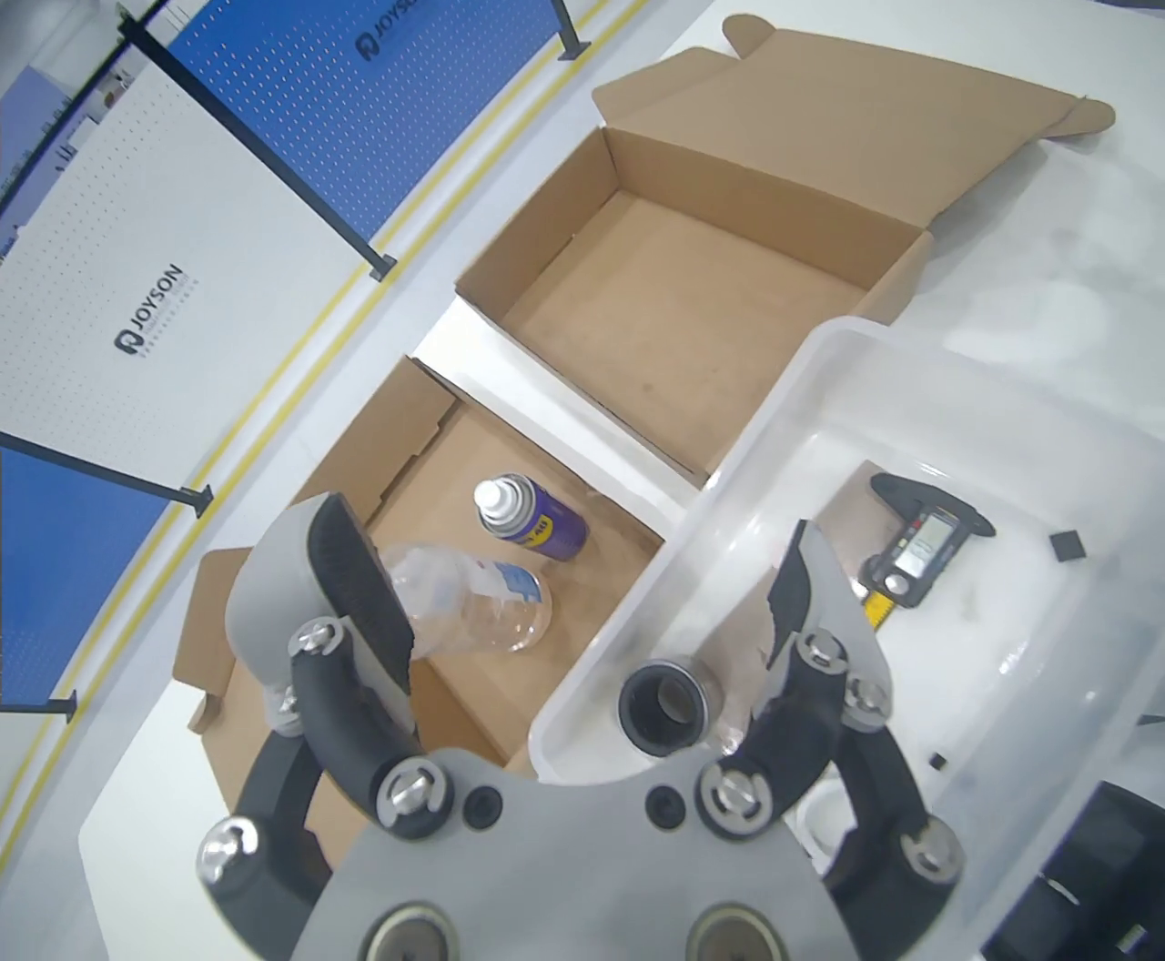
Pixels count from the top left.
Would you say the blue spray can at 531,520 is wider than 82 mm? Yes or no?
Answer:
no
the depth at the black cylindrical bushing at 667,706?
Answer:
Looks like 28 cm.
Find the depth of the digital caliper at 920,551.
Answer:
About 25 cm.
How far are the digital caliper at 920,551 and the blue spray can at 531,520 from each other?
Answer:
It's about 24 cm.
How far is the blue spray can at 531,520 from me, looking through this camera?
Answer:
Somewhere near 28 cm.
